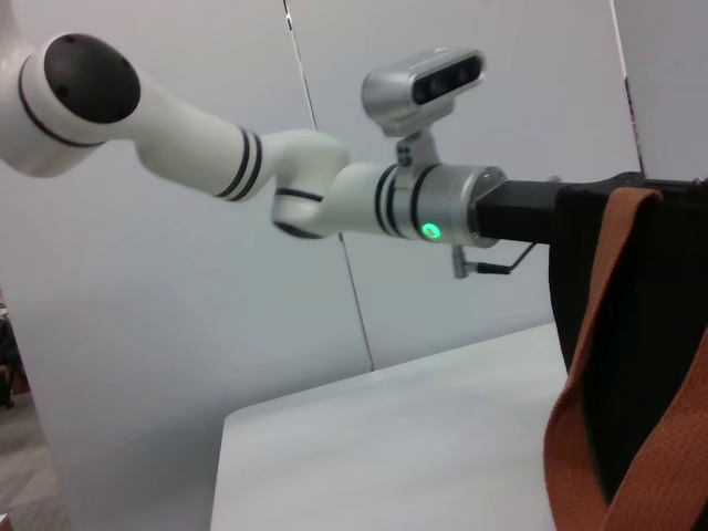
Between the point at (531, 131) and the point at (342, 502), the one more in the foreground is the point at (342, 502).
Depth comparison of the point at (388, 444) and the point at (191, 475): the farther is the point at (191, 475).
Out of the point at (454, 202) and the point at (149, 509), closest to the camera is the point at (454, 202).
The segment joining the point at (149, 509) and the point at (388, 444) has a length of 38.8 centimeters.
